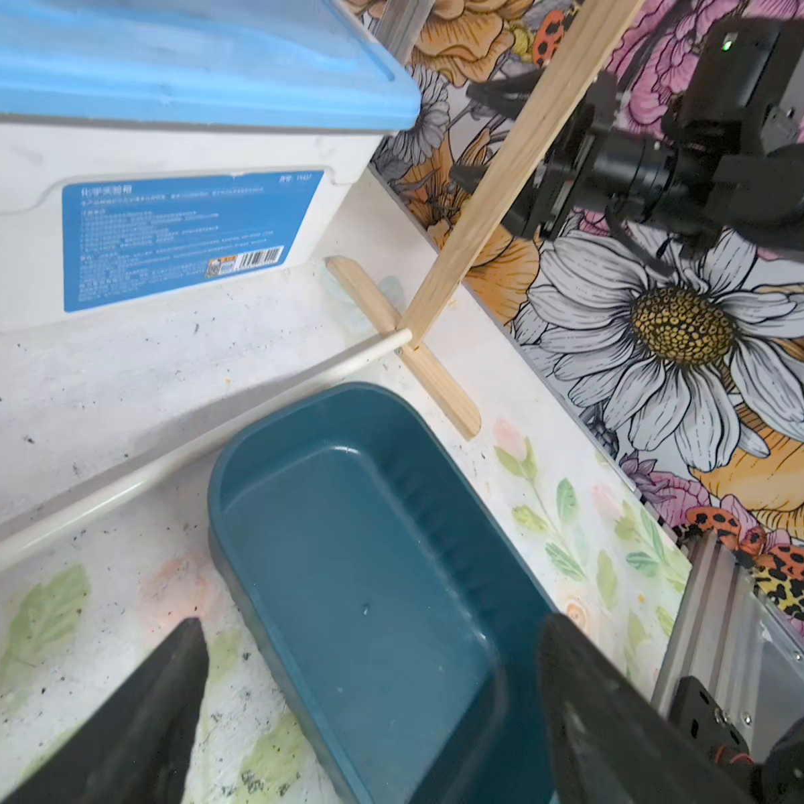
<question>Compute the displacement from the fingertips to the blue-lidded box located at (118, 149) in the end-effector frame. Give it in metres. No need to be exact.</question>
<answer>For the jaws to reach the blue-lidded box located at (118, 149), they need to travel 0.13 m left, 0.09 m up and 0.19 m forward.</answer>
